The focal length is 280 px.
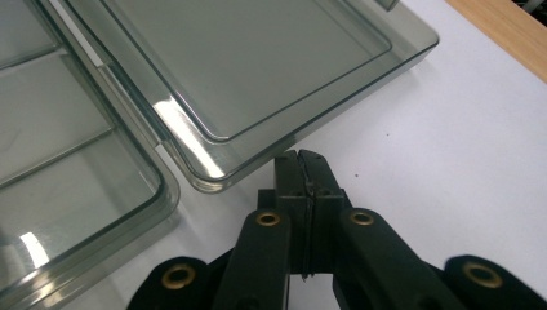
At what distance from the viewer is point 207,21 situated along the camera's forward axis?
136 millimetres

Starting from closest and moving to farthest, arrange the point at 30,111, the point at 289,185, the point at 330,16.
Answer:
the point at 289,185 < the point at 30,111 < the point at 330,16

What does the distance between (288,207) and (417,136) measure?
0.290 ft

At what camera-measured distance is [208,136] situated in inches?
4.39

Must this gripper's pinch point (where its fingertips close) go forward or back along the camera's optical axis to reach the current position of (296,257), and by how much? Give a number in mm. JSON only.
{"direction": "back", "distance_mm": 31}

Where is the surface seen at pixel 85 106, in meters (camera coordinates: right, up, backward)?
(-0.075, 0.020, -0.111)

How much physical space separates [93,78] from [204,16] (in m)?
0.06

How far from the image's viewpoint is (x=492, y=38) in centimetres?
20.6

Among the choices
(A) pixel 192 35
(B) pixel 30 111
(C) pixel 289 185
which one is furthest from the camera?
(A) pixel 192 35

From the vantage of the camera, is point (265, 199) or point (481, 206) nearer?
point (265, 199)

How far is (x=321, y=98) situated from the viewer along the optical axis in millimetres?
129

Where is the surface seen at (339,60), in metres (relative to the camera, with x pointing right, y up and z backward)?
(0.034, 0.049, -0.142)

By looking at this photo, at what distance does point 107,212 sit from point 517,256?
16.3 cm

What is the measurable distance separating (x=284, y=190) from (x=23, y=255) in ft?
0.28

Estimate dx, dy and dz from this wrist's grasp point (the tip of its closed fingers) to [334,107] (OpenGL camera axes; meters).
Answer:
(0.020, 0.030, -0.016)

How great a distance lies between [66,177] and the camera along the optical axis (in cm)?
9.9

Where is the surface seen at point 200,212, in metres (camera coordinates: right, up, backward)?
(-0.027, -0.021, -0.104)

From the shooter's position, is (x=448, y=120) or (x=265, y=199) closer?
(x=265, y=199)

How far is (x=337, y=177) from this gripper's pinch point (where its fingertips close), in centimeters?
1.9

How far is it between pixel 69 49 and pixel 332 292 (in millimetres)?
141

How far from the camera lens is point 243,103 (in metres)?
0.12

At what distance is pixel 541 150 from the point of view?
14.2 cm

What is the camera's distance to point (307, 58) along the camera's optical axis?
139 mm

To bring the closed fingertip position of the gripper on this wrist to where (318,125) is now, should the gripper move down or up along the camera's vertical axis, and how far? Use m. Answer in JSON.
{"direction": "up", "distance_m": 0.022}

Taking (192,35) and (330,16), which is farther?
(330,16)

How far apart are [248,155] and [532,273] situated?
12.5cm

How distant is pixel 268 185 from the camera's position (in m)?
0.10
